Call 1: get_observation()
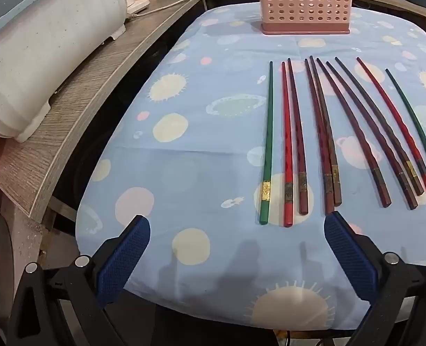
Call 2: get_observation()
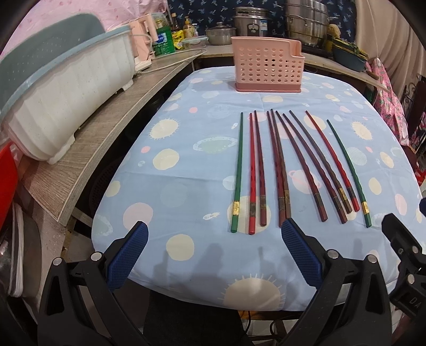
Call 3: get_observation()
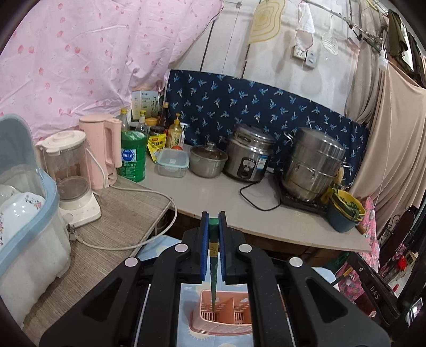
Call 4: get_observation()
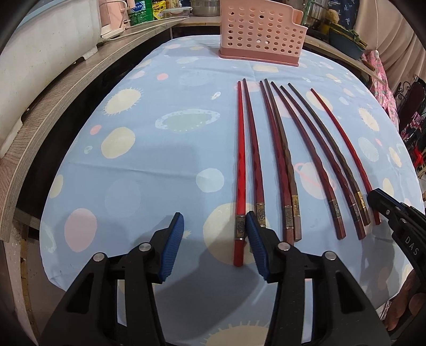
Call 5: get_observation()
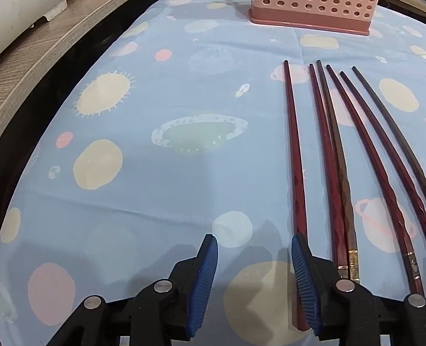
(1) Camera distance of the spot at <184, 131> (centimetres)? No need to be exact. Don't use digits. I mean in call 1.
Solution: twenty-five centimetres
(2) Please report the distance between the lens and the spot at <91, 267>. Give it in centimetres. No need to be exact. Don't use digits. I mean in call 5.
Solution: fourteen centimetres
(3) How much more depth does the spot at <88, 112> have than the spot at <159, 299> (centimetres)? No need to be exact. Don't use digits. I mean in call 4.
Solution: twelve centimetres
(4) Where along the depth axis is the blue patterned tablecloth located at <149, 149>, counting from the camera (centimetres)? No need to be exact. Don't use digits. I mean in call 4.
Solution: sixteen centimetres
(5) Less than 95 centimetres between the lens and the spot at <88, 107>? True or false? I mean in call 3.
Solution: true
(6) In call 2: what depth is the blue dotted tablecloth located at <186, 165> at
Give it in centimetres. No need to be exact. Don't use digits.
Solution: twenty-five centimetres
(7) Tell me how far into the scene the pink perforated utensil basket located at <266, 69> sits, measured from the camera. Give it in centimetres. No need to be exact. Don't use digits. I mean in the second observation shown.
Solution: thirty-three centimetres
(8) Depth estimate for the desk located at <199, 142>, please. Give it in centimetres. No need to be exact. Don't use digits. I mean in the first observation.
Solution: twenty-four centimetres
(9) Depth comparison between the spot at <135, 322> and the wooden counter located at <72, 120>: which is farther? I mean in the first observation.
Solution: the spot at <135, 322>
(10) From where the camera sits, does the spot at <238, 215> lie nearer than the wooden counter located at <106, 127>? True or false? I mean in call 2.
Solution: true
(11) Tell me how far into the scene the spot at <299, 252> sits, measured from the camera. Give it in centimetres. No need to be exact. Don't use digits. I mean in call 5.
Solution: ten centimetres
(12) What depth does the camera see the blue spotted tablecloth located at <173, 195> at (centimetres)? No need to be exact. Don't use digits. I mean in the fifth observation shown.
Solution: sixteen centimetres
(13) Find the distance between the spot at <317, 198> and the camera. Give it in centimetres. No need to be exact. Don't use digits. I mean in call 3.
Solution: seventy centimetres
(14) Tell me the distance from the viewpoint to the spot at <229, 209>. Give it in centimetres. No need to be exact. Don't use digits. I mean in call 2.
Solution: twenty centimetres
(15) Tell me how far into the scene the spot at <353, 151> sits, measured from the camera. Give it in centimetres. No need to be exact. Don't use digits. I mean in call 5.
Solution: seventeen centimetres
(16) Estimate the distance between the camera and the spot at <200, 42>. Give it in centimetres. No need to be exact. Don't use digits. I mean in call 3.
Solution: eighty-seven centimetres
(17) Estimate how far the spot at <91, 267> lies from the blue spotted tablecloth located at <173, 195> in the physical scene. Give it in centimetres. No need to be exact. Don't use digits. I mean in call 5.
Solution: eight centimetres
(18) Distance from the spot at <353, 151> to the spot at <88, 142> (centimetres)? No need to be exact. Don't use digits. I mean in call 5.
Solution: twenty-two centimetres
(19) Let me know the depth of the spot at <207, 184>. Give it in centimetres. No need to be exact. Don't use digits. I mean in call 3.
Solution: seventy-four centimetres
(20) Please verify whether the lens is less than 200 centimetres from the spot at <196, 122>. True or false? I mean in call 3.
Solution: true
